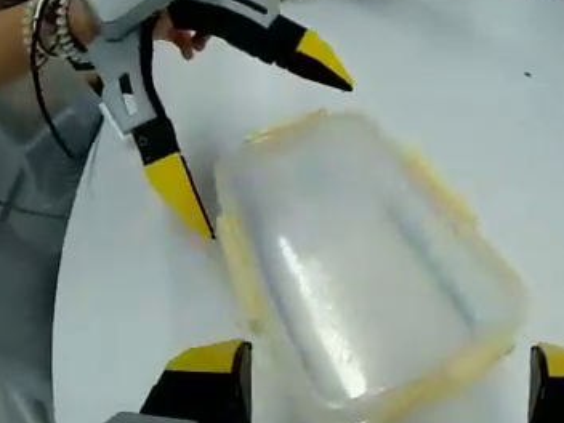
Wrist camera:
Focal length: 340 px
Q: Estimate the camera's range to point (161, 88). In centimeters, please.
A: 46.4
Q: For point (329, 100) and point (497, 181), whose distance to the camera is larger?
A: point (329, 100)
Q: For this image, determine the depth of point (399, 133). In centimeters, please.
A: 29.3
